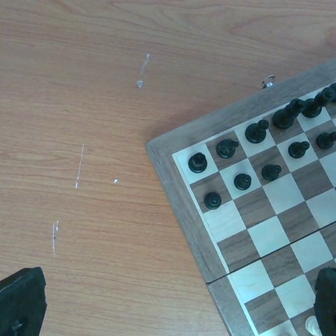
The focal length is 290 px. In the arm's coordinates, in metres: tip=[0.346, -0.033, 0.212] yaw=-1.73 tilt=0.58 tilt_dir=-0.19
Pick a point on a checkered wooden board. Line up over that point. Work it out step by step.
Checkered wooden board: pixel (185, 202)
Spot straight below the gripper: (177, 245)
Gap right in the image ≈ 0.008 m
Gap up in the image ≈ 0.041 m
Image right, in the arm's axes = (cos(yaw), sin(yaw)) = (cos(-1.73), sin(-1.73)) = (-0.159, -0.987)
Image up, in the arm's axes = (-sin(yaw), cos(yaw)) = (0.987, -0.159)
Move = gap right × image right + gap up × image up = 0.008 × (-0.159, -0.987) + 0.041 × (0.987, -0.159) = (0.039, -0.014) m
New position = tip + move = (0.346, -0.033) + (0.039, -0.014) = (0.385, -0.047) m
Distance to move = √(0.039² + (-0.014)²) = 0.041 m
Lined up before moving (within 0.02 m)? 0.041 ≥ 0.02, so no
